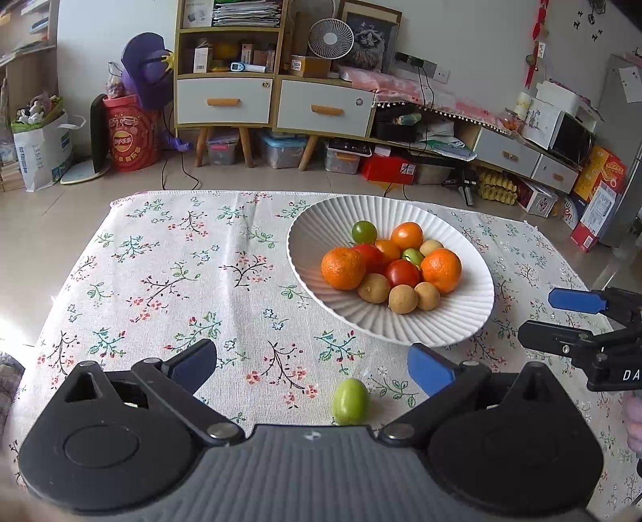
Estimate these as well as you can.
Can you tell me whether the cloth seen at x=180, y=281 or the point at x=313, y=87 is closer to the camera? cloth seen at x=180, y=281
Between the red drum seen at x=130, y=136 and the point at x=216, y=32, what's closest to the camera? point at x=216, y=32
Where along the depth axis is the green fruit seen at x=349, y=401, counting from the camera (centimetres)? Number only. 18.4
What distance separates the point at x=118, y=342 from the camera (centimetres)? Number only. 20.8
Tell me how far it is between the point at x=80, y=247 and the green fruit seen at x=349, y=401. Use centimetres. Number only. 94.5
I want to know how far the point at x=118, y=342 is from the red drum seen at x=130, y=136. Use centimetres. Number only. 114.2
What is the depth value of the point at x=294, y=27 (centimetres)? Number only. 85.2
